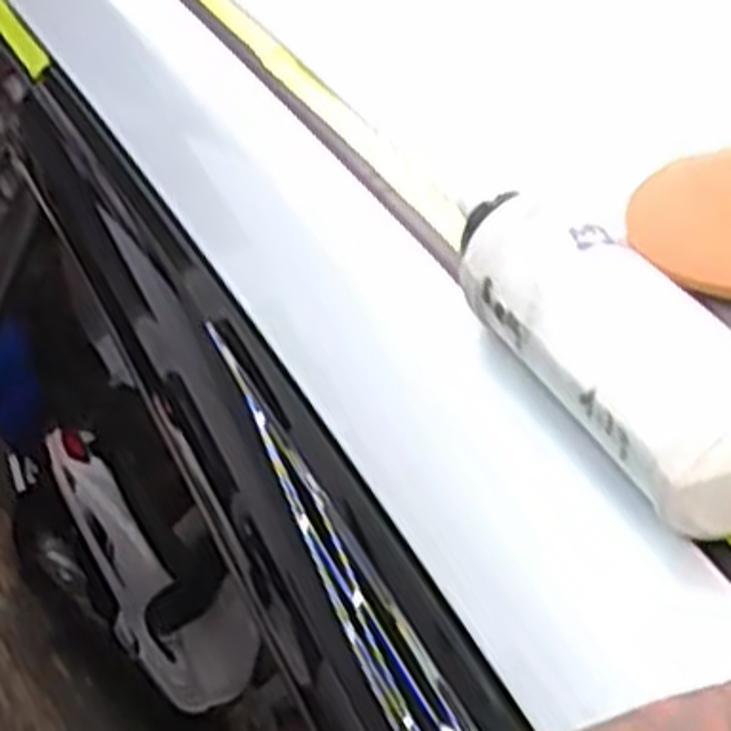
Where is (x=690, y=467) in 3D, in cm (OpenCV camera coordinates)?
(9.9, 3.1, 37.5)

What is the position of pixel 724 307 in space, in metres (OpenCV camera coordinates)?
(0.155, -0.025, 0.533)

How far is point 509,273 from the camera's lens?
1.500ft

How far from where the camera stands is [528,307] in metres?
0.447

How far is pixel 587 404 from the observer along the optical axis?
0.419 m

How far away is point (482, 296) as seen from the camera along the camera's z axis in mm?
476

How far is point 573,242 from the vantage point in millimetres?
451

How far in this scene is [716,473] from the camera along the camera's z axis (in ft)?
1.255

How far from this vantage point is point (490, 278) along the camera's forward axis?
1.552ft

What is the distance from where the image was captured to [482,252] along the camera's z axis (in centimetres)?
47.5

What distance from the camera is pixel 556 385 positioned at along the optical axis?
431 millimetres
